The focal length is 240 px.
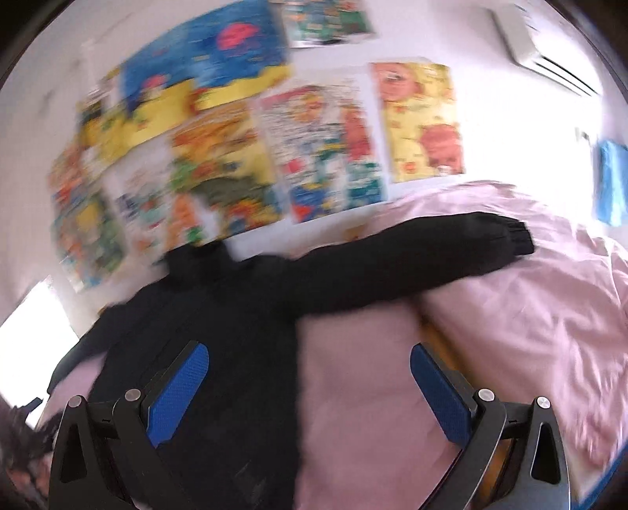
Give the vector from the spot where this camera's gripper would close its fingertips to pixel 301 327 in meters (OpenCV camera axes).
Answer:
(-0.016, 0.057, 0.266)

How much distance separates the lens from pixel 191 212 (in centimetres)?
62.7

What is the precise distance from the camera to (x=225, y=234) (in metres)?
0.67

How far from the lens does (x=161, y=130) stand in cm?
48.8

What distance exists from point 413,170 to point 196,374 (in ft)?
2.31

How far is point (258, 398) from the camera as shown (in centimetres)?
29.2

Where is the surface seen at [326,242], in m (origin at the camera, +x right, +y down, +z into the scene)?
(0.047, -0.084, 0.698)

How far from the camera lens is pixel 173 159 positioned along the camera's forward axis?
54.5 cm

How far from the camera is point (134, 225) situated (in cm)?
62.1

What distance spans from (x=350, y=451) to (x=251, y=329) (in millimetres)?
272

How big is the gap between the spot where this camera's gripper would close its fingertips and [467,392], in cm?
8.5

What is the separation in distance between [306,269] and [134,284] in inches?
27.94

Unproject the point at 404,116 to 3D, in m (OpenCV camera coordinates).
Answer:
(0.260, -0.428, 0.528)

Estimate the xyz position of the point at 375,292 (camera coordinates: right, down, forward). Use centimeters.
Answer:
(9.2, 3.0, 33.4)

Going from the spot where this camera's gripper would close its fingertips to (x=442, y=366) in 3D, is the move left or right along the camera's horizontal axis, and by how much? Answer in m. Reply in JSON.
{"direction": "right", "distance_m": 0.055}

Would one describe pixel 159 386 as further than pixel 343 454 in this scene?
No

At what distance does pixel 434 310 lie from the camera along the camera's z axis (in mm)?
280

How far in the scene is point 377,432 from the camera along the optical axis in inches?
8.61

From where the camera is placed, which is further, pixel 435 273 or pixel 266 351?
pixel 266 351

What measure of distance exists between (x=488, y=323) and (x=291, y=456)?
265 millimetres

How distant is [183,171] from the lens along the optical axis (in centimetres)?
56.6

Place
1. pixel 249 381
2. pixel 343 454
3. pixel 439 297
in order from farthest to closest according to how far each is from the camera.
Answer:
1. pixel 249 381
2. pixel 439 297
3. pixel 343 454

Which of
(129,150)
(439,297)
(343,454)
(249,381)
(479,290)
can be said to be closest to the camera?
(343,454)

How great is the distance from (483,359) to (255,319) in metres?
0.37

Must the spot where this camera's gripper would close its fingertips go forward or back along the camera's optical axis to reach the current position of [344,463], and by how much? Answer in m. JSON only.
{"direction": "forward", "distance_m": 0.067}

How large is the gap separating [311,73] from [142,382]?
809 millimetres

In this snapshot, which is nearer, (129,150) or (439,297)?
(439,297)
